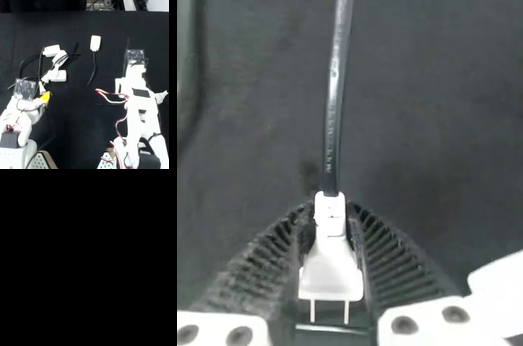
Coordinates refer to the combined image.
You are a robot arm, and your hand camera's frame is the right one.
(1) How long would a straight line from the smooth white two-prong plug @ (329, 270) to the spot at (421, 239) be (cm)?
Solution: 6.4
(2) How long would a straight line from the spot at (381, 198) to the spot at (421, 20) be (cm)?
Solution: 9.9
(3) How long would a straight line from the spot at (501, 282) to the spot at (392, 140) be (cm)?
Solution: 8.8
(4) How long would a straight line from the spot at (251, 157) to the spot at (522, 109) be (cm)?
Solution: 14.4
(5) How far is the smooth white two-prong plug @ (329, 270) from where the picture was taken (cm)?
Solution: 11.9
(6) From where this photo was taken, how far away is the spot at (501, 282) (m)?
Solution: 0.162
